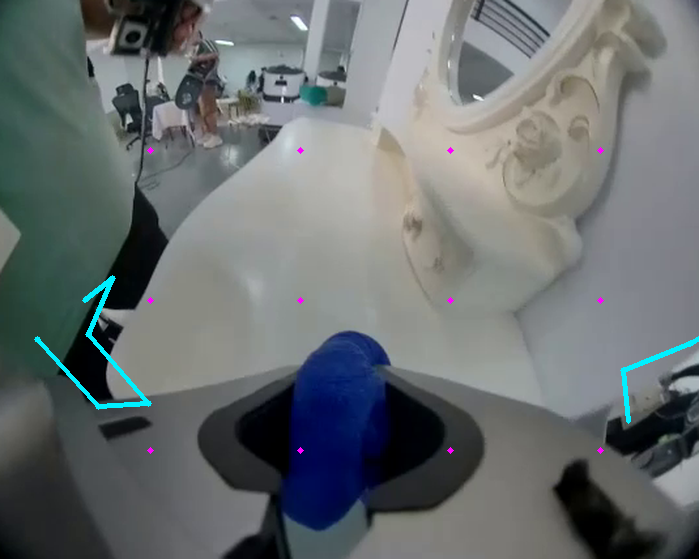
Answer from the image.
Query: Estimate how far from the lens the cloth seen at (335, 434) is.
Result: about 6.2 cm
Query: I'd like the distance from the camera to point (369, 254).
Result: about 24.1 cm
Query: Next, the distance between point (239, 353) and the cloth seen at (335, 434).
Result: about 11.4 cm
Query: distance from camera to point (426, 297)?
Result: about 21.7 cm
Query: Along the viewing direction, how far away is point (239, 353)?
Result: about 14.1 cm
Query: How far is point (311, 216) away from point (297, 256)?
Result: about 7.9 cm
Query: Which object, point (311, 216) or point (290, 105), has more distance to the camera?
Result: point (290, 105)
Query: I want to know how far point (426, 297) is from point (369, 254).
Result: about 8.5 cm
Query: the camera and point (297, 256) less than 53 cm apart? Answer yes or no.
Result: yes
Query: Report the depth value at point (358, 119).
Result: about 122.6 cm
